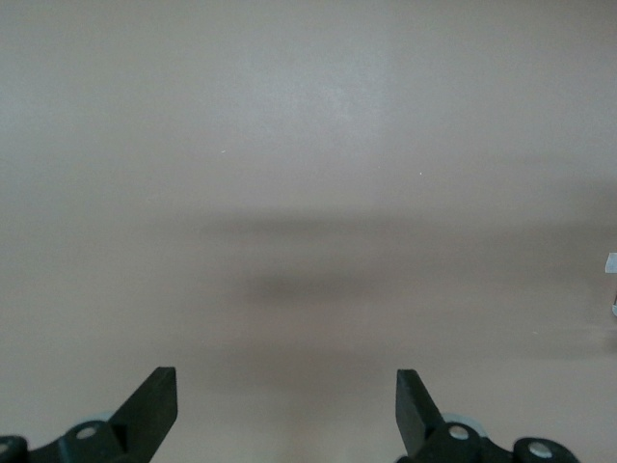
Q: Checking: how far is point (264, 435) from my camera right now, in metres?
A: ~0.620 metres.
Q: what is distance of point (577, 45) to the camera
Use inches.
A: ~19.2 inches.
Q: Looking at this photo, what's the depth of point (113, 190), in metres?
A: ~0.535 metres.
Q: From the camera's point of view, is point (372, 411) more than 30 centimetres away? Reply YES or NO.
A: YES.
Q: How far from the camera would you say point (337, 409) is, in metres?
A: ~0.606 metres.
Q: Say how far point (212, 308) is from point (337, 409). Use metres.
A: ~0.262 metres.
